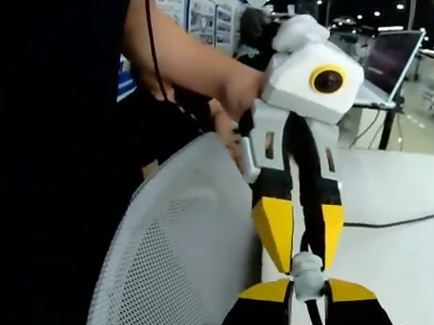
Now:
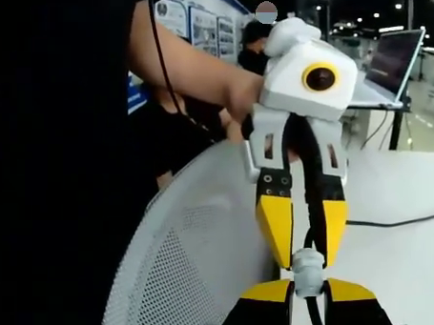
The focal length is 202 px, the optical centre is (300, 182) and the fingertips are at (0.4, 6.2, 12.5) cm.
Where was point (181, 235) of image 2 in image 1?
[166, 227]
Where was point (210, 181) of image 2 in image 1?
[197, 172]
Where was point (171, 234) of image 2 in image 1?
[155, 226]
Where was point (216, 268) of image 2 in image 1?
[200, 261]
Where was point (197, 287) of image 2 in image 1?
[181, 281]
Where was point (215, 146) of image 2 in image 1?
[203, 136]
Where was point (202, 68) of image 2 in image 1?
[204, 61]
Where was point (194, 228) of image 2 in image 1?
[179, 220]
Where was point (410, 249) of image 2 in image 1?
[400, 251]
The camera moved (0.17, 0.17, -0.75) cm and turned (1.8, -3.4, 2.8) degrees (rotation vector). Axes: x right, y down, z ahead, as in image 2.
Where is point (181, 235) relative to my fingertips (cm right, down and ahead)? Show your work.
Same point in image 1: (166, 227)
Lens distortion: too large to triangulate
Depth by eye ≈ 19.4 cm
Right of the camera ≈ -13.4 cm
Down from the camera ≈ 6.0 cm
From the fingertips = (right, down, depth) − fingertips = (-13.4, 6.0, 19.4) − (0.4, 6.2, 12.5) = (-13.8, -0.2, 6.9) cm
Would the fingertips close on that exact spot? no
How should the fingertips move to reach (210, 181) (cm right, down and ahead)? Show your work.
Same point in image 1: (197, 172)
Lens distortion: too large to triangulate
Depth by eye ≈ 25.2 cm
Right of the camera ≈ -12.1 cm
Down from the camera ≈ -0.2 cm
From the fingertips = (right, down, depth) − fingertips = (-12.1, -0.2, 25.2) − (0.4, 6.2, 12.5) = (-12.5, -6.4, 12.7) cm
Would the fingertips close on that exact spot? no
